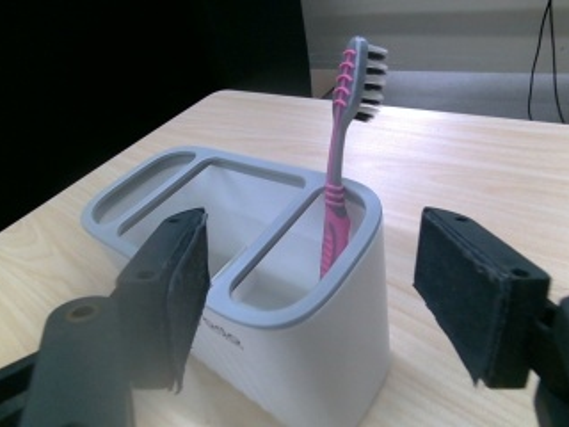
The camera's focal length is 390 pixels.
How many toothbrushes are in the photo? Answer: One toothbrush
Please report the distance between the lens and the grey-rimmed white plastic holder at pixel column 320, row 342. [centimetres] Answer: That's 13.7 cm.
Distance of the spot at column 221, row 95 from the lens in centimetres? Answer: Maybe 58.8 cm.
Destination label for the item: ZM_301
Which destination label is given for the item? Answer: The destination label given is ZM_301.
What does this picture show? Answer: A pink and grey toothbrush stands in a white plastic holder with a grey rim on a light wooden table, between the dark jaws of a gripper.
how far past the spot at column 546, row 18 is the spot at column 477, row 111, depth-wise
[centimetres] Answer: It's 41.6 cm deeper.
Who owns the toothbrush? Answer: The photo can't tell us who owns the toothbrush.
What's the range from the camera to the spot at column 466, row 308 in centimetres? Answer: Maybe 8.2 cm.
